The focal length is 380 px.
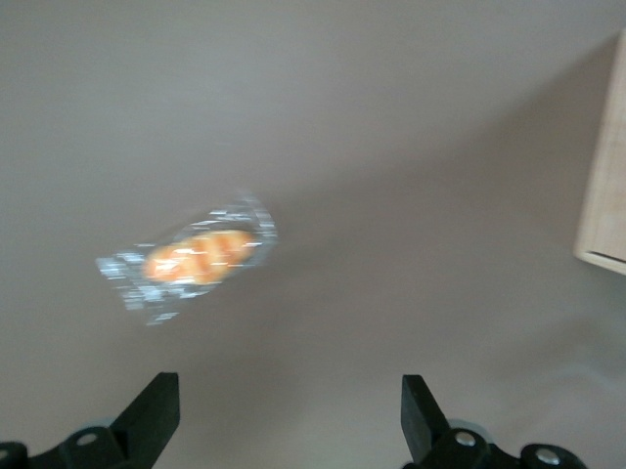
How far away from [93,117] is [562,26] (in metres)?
0.598

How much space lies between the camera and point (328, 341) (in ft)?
1.829

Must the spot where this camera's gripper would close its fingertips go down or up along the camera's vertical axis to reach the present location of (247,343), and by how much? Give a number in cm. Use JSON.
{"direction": "down", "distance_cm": 9.4}

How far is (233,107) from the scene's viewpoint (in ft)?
1.502

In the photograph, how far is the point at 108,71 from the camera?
426 mm

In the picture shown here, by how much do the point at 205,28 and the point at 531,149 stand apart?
1.499 ft

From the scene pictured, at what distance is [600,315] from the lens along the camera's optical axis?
636 mm

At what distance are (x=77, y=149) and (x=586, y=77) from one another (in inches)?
26.10

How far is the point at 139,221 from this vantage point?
1.544ft

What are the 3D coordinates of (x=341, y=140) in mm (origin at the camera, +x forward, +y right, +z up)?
(489, 34, 129)

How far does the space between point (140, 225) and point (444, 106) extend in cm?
42.1

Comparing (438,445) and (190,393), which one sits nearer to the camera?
(438,445)

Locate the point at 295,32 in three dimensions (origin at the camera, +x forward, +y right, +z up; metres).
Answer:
(0.448, -0.024, 0.246)

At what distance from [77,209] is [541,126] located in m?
0.618

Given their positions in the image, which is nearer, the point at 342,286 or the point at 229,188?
the point at 229,188

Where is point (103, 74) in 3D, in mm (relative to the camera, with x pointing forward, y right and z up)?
(426, -240, 187)

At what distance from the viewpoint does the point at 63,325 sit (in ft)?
1.601

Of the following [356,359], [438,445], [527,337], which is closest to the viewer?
[438,445]

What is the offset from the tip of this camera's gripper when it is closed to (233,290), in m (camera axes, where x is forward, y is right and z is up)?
(0.350, -0.100, -0.017)

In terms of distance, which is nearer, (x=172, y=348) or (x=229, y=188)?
(x=229, y=188)

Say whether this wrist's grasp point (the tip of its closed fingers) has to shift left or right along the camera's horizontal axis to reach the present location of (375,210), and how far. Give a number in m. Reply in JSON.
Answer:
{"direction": "right", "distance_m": 0.094}

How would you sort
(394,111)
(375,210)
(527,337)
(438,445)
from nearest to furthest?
(438,445), (394,111), (375,210), (527,337)

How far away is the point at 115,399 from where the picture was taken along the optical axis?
52.4cm

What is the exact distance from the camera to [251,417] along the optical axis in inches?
22.22

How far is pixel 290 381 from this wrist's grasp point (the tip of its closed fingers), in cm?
42.9

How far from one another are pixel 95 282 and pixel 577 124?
689 millimetres

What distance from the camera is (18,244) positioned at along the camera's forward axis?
0.455 meters
